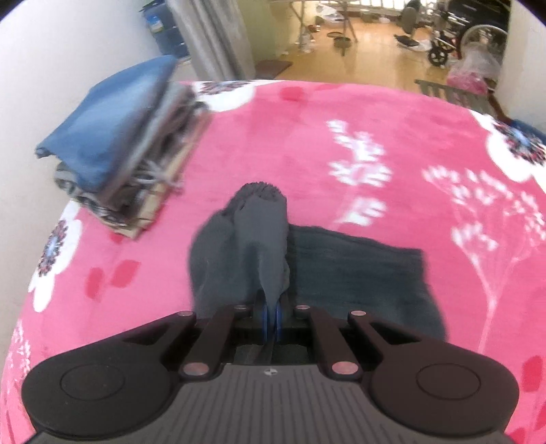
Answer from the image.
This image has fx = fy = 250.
Question: What distance separates the spot at (291, 197) from the camera?
Options: 0.079m | 0.151m | 0.290m
Answer: 0.290m

Question: From the camera, how far is the spot at (440, 185)?
Options: 0.163m | 0.252m | 0.391m
Answer: 0.252m

Question: Does the spot at (279, 331) fall at a range of less than 0.2m from the camera?
Options: No | Yes
Answer: Yes

Question: Is the spot at (258, 26) less than 0.8m out from the lens?
Options: No | Yes
Answer: No

